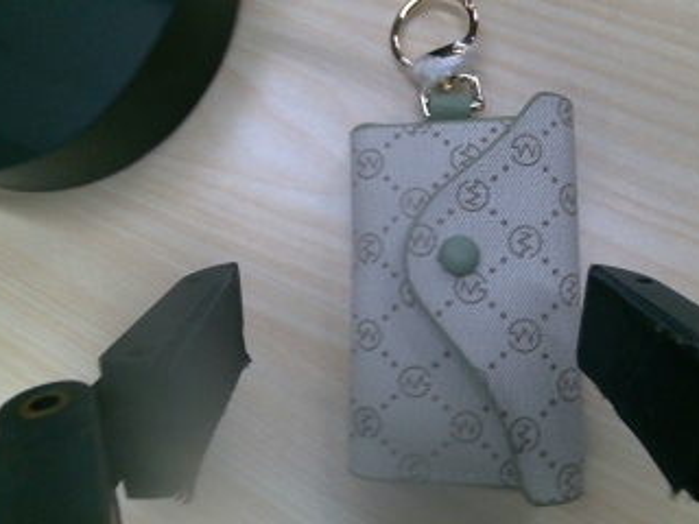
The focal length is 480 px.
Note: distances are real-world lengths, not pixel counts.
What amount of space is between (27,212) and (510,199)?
168 mm

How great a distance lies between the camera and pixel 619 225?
14.0cm

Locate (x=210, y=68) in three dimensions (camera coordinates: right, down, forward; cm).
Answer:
(-4.6, -6.5, 16.1)

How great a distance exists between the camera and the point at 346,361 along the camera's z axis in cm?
15.2

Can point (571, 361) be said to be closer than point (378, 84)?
Yes

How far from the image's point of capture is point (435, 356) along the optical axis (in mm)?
126

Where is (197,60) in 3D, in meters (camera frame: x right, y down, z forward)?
(-0.049, -0.065, 0.154)

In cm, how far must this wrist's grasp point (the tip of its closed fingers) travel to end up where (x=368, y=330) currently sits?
2.5

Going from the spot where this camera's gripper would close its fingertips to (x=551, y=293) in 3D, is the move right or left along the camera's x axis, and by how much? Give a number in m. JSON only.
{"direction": "right", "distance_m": 0.039}

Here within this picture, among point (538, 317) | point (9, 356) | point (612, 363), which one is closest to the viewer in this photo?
point (612, 363)

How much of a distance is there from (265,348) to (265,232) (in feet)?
0.125

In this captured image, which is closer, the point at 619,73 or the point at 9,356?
the point at 619,73

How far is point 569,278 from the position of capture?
0.397 feet

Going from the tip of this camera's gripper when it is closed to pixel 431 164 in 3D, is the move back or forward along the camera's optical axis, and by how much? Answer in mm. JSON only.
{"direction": "forward", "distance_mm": 18}

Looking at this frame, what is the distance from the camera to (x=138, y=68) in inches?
5.38

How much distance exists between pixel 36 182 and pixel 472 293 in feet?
0.475

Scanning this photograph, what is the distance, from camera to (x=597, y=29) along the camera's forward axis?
14.4cm

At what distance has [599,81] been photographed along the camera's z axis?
143 millimetres

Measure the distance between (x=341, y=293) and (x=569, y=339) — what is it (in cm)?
6.9

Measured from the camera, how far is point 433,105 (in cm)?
14.2

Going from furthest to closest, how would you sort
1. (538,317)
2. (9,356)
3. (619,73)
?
(9,356) > (619,73) > (538,317)

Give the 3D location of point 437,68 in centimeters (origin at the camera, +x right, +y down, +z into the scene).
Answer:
(2.7, -5.8, 14.2)

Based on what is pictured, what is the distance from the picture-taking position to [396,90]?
15.4cm

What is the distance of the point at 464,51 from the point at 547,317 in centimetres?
8.3

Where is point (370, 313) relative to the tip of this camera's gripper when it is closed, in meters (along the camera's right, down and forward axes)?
(-0.007, 0.006, 0.021)

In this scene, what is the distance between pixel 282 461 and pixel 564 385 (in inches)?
3.56
